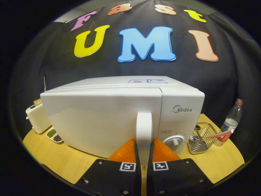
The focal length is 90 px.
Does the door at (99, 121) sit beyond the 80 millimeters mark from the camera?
Yes.
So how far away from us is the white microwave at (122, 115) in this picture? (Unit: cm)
13.1 centimeters.
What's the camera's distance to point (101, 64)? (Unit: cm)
54.3 centimeters.
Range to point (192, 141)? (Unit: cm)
21.4 centimeters.
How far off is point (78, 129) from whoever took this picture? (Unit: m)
0.163 meters.
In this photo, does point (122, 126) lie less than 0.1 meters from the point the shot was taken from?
No.
